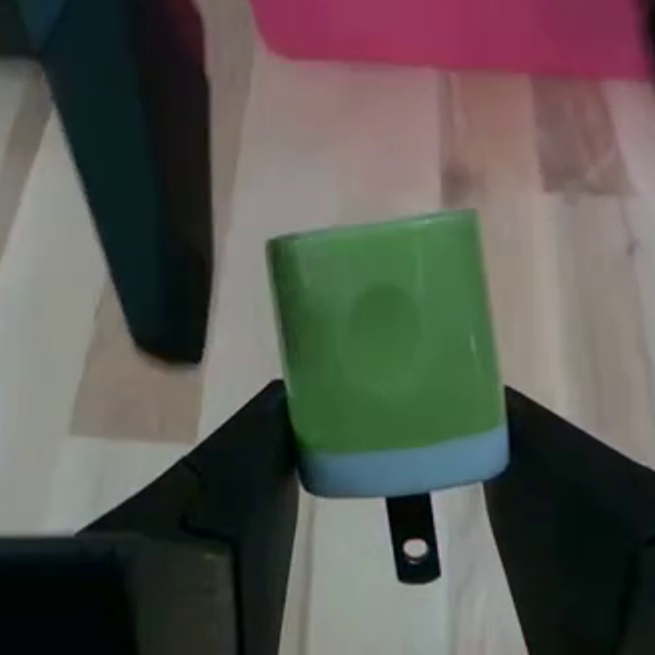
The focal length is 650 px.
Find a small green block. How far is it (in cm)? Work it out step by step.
Location: (388, 344)
Opposite edges: (370, 224), (409, 494)
Size in the image = sqrt((409 - 370)^2 + (494 - 224)^2) = 273 px
Actual size: about 3.1 cm
Distance from the camera = focal length * actual size / size in the image = 650 * 3.1 / 273 = 7.4 cm
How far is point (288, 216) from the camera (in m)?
0.268
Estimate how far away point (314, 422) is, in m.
0.076
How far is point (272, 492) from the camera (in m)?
0.075
